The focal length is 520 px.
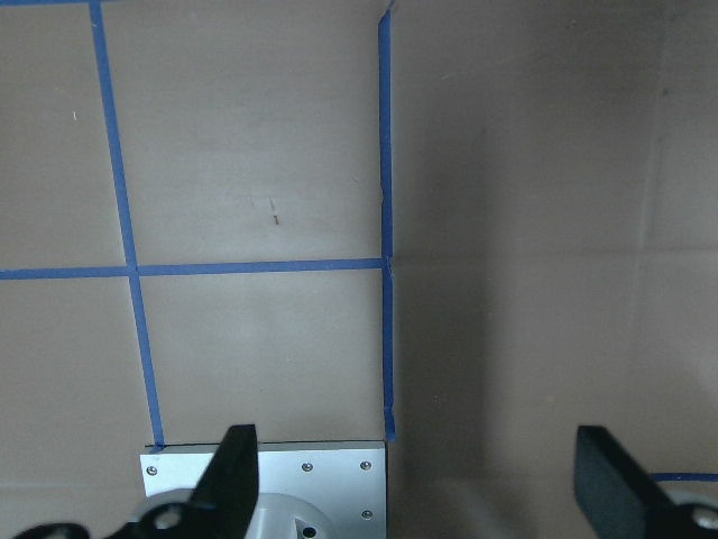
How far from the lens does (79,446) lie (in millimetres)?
550

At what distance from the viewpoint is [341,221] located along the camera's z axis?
0.488m

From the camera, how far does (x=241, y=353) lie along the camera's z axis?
524 millimetres

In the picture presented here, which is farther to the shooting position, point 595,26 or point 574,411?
point 574,411

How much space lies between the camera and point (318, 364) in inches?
20.76

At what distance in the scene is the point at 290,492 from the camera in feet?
1.832

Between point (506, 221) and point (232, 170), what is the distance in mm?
258

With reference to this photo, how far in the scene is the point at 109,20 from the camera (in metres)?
0.437

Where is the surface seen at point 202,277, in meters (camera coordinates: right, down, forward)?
(-0.156, 0.009, 0.501)

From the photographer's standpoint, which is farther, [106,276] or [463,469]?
[463,469]

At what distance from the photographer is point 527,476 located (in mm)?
564

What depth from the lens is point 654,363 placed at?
0.528 m

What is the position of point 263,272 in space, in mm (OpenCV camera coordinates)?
(-97, 4, 500)

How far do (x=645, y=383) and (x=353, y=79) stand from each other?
421mm

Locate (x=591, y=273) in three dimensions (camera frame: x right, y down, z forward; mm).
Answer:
(220, 5, 500)

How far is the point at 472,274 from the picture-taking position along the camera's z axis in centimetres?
50.2

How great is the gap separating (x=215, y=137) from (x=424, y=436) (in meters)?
0.365

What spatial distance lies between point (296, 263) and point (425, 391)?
188mm

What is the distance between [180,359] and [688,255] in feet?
1.671

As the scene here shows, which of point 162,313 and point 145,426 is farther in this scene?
point 145,426

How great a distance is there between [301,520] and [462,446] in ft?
0.599
